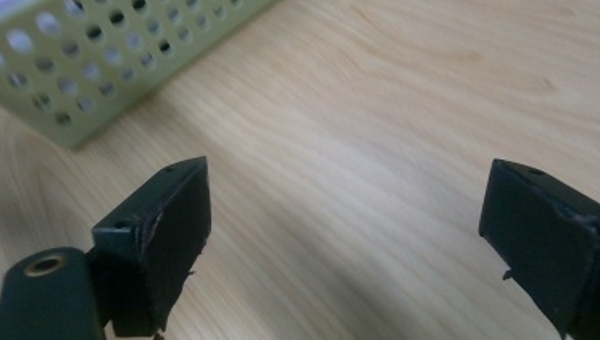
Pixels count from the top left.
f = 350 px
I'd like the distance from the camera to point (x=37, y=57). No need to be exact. 7 in
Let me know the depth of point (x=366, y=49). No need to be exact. 9 in
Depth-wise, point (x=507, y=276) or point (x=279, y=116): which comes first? Point (x=507, y=276)
